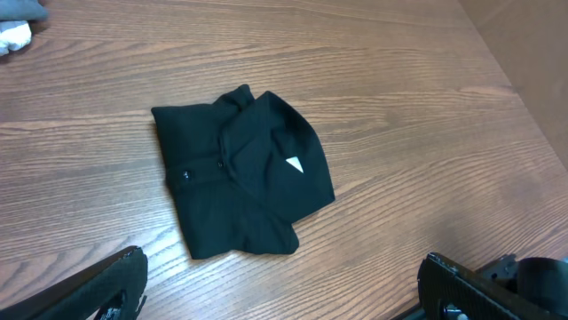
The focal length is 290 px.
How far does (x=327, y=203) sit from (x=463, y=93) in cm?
55.6

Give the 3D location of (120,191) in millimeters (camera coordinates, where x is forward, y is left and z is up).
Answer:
(344, 197, -37)

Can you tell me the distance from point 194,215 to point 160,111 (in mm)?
139

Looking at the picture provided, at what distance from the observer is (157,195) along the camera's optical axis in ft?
1.174

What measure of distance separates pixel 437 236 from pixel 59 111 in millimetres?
597

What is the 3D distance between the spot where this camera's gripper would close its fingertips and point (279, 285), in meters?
0.302

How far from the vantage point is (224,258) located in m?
0.359

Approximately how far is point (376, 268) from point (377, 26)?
55.2cm

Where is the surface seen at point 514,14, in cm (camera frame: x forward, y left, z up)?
(79.9, -64.3, 40.9)

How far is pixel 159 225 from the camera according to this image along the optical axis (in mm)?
345

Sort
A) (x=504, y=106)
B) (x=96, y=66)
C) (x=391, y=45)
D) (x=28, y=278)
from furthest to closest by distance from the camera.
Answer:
(x=504, y=106), (x=391, y=45), (x=96, y=66), (x=28, y=278)

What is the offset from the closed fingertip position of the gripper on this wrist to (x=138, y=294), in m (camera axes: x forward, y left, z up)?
(-0.002, 0.047, -0.010)

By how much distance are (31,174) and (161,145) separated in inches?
5.44

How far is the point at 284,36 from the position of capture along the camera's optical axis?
1.814 feet

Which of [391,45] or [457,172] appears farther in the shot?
[391,45]

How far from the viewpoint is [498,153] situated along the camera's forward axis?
671mm

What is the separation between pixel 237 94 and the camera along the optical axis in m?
0.404

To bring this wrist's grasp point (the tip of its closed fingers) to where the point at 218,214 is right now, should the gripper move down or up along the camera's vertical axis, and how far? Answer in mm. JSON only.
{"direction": "down", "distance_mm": 30}

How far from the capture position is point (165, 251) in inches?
13.28

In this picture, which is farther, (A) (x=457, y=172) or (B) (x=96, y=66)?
(A) (x=457, y=172)

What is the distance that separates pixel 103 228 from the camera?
322mm

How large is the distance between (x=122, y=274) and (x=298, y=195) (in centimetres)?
28.9

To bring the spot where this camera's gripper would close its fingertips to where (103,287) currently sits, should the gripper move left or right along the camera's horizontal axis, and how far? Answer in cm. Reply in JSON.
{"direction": "left", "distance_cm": 4.6}

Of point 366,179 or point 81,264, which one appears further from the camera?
point 366,179

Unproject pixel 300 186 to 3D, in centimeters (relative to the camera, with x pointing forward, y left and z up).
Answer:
(36.2, -2.0, -3.2)

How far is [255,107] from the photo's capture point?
0.378 metres

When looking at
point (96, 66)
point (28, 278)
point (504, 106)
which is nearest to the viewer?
point (28, 278)
